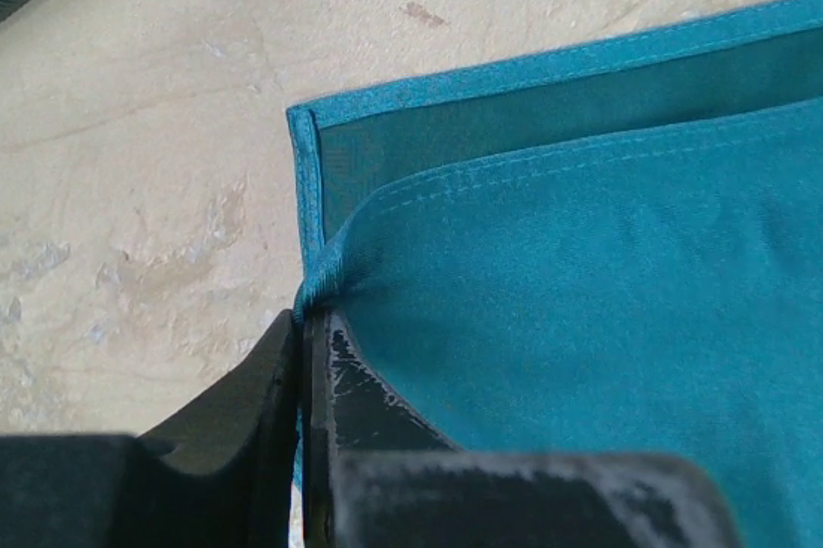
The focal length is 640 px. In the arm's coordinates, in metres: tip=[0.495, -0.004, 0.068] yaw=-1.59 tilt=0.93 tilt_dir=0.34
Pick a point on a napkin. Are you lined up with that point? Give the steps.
Napkin: pixel (675, 265)
Spot straight below the gripper: (393, 297)
Offset right in the picture ≈ 0.078 m
Offset up in the picture ≈ 0.011 m
Picture right, in the arm's axes = (cos(yaw), sin(yaw)) = (cos(-1.59), sin(-1.59)) = (-0.019, -1.000)
Picture up, in the arm's axes = (-sin(yaw), cos(yaw)) = (1.000, -0.019)
Move = offset right × picture right + offset up × picture up = 0.078 × (-0.019, -1.000) + 0.011 × (1.000, -0.019) = (0.010, -0.078) m
Goal = tip + move = (0.495, -0.004) + (0.010, -0.078) = (0.505, -0.082) m
Length of the move = √(0.010² + (-0.078)²) = 0.079 m
Lined up (within 0.02 m)? 0.079 ≥ 0.02, so no
